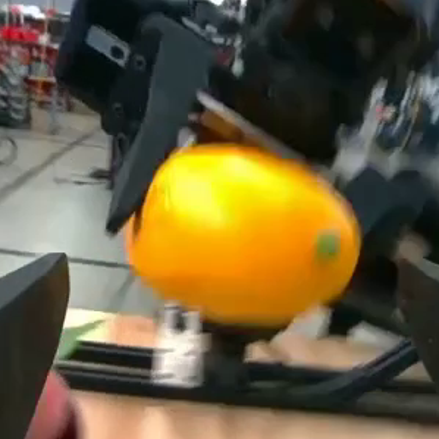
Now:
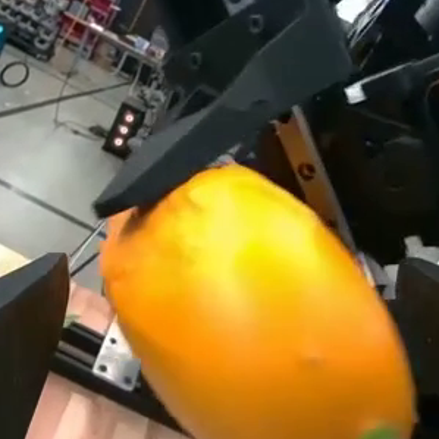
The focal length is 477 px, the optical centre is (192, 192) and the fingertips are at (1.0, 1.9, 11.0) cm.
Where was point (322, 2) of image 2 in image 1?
[170, 23]
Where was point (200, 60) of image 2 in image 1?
[121, 107]
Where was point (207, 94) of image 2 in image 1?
[135, 127]
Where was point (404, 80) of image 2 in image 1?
[261, 40]
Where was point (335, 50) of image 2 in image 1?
[197, 49]
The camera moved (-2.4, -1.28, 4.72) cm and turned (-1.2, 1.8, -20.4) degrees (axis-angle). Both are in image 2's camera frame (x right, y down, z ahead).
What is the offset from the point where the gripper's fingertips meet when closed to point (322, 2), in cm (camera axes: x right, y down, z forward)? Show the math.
Match in image 1: (170, 23)
Lens distortion: small
Without the rotation = (170, 23) rotated by (1.2, -1.8, 20.4) degrees = (218, 12)
Parallax in x = 218 - 322 = -104 px
Pixels from centre = 218 - 192 = 26 px
Depth = (focal length * move right - pixels from centre * move ahead) / parallax = (477 * (-2.4) - 26 * 4.72) / (-104) = (-1144.8 - 122.72) / (-104) = -1267.52 / (-104) = 12.2 cm
Right of the camera = (x - centre x) * depth / focal length = (322 - 192) * 12.2 / 477 = 3.3 cm
Down from the camera = (y - centre y) * depth / focal length = (2 - 192) * 12.2 / 477 = -4.9 cm
Offset = (right, down, depth) - fingertips = (3.3, -4.9, 12.2) - (1.0, 1.9, 11.0) = (2.3, -6.8, 1.2) cm
Would the fingertips close on that exact spot? no
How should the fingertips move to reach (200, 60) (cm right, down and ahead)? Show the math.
Match in image 1: (121, 107)
Lens distortion: small
Without the rotation = (121, 107) rotated by (1.2, -1.8, 20.4) degrees = (142, 74)
Parallax in x = 142 - 200 = -58 px
Pixels from centre = 142 - 192 = -50 px
Depth = (focal length * move right - pixels from centre * move ahead) / parallax = (477 * (-2.4) - (-50) * 4.72) / (-58) = (-1144.8 - (-236)) / (-58) = -908.8 / (-58) = 15.7 cm
Right of the camera = (x - centre x) * depth / focal length = (200 - 192) * 15.7 / 477 = 0.3 cm
Down from the camera = (y - centre y) * depth / focal length = (60 - 192) * 15.7 / 477 = -4.3 cm
Offset = (right, down, depth) - fingertips = (0.3, -4.3, 15.7) - (1.0, 1.9, 11.0) = (-0.7, -6.2, 4.7) cm
Would the fingertips close on that exact spot? no
